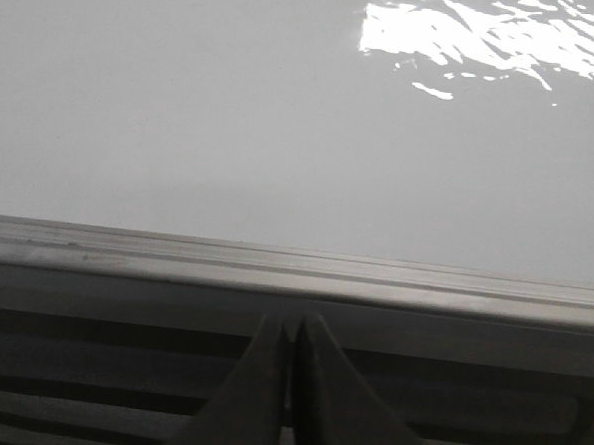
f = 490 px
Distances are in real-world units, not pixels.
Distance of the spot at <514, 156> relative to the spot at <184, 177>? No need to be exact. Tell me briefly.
Roughly 145 millimeters.

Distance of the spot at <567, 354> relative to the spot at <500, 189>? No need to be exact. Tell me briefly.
Roughly 79 millimeters.

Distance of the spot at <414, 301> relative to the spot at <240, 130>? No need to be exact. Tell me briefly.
Roughly 105 millimeters.

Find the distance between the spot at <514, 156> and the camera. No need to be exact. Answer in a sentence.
The spot at <514, 156> sits about 217 millimeters away.

